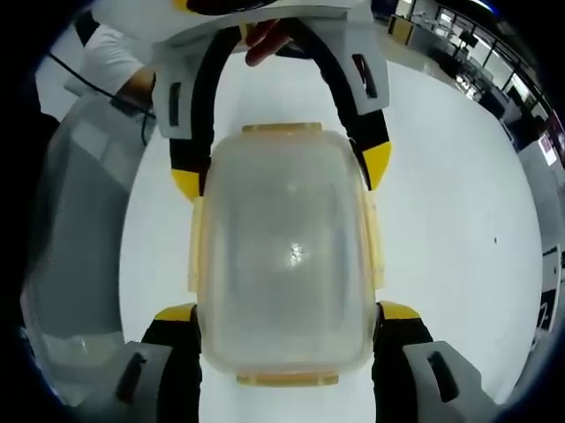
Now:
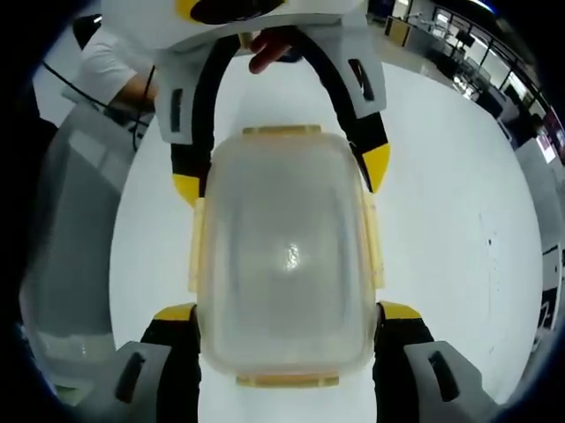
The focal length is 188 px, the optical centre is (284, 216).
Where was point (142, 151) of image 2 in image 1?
[151, 145]
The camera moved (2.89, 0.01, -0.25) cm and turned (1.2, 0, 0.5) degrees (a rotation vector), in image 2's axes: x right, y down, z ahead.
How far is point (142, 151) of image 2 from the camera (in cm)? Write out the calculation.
Same point in image 1: (151, 145)
Lens distortion: too large to triangulate
Depth by eye ~ 23.5 cm
